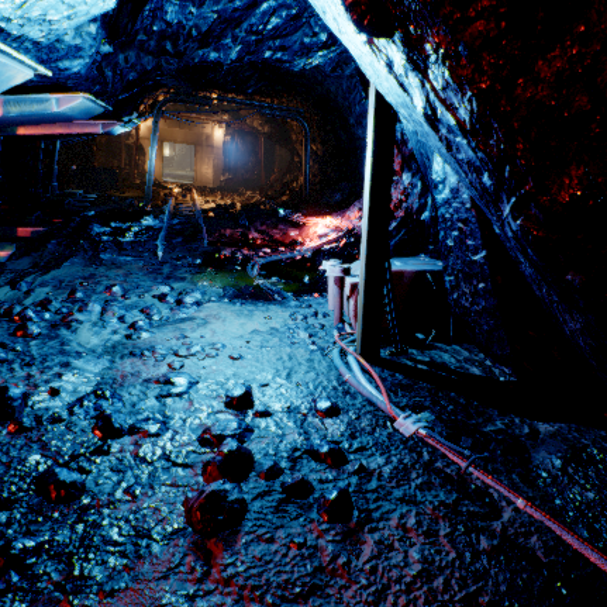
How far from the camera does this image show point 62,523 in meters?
2.13

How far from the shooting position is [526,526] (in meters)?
2.38

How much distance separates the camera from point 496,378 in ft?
13.6

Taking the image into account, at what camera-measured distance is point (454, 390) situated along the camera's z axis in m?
3.84

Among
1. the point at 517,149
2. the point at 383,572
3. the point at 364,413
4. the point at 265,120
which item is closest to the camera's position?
the point at 517,149

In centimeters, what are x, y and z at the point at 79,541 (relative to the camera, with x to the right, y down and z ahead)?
(-99, 106, 204)

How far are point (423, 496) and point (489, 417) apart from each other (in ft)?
4.06

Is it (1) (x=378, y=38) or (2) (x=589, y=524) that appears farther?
(2) (x=589, y=524)

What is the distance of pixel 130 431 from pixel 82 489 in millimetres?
542

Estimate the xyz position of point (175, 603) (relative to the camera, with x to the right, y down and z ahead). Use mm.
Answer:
(-501, 1179, 1800)

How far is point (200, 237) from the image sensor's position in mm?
10319

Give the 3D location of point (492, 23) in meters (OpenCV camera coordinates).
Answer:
(0.62, -0.92, 1.46)

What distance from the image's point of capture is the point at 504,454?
9.87 ft

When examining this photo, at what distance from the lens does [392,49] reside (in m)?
1.83

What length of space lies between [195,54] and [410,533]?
7.17m

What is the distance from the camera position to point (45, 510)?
219cm

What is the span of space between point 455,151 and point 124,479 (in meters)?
2.37

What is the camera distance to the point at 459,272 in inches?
163

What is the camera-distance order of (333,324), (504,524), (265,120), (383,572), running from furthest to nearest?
(265,120) > (333,324) > (504,524) > (383,572)

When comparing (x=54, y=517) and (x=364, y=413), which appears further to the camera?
(x=364, y=413)

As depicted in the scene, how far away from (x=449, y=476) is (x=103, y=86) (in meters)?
7.09

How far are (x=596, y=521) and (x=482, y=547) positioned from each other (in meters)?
0.74

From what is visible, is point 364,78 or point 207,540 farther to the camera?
point 364,78
